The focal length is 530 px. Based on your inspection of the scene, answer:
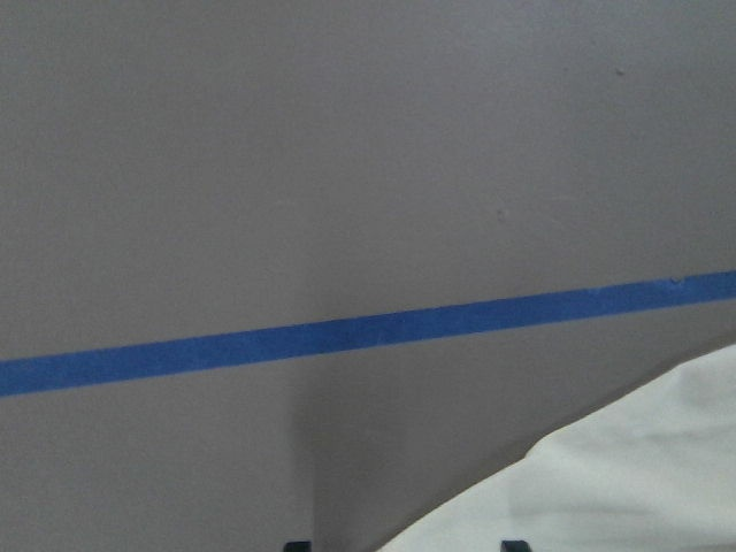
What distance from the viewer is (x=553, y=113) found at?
0.607ft

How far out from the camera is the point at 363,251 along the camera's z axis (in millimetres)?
170

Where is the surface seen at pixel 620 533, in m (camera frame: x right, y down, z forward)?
(0.080, 0.081, 0.170)

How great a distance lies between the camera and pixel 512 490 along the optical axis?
167mm

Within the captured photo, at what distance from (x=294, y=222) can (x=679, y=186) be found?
13.7 cm

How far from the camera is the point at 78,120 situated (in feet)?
0.524

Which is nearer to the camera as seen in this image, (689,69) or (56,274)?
(56,274)

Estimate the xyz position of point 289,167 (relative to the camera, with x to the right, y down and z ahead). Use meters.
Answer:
(-0.025, -0.035, 0.169)

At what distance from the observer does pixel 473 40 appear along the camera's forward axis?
18.3 centimetres

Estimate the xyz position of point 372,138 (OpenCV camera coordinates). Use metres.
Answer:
(0.001, -0.046, 0.174)

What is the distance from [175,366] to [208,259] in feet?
0.109

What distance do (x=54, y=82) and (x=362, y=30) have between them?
96mm

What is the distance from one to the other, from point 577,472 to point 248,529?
104 millimetres

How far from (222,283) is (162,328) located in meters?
0.022

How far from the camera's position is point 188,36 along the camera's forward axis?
6.58 inches

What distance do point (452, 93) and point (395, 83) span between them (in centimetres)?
2.0

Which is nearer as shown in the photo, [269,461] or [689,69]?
[269,461]

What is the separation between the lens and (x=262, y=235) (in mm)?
166

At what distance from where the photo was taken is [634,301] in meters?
0.184

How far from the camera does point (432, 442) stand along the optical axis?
16.8cm
